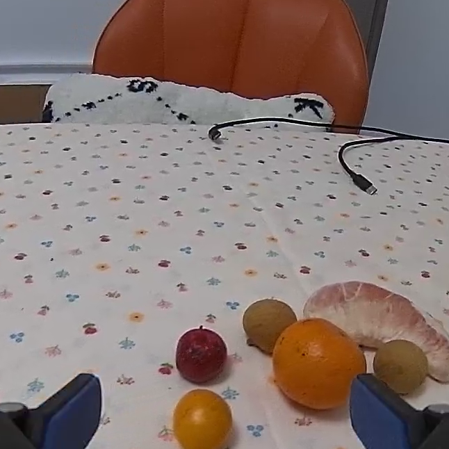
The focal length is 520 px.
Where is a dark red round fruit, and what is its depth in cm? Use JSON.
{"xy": [201, 354], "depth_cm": 23.0}
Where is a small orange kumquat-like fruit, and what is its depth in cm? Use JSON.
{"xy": [203, 423], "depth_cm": 19.5}
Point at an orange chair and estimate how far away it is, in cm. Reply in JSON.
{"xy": [234, 53], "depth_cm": 89.2}
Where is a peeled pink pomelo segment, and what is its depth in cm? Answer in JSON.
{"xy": [380, 328], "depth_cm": 26.8}
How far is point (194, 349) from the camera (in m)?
0.231
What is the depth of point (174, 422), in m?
0.200
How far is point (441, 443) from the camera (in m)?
0.085
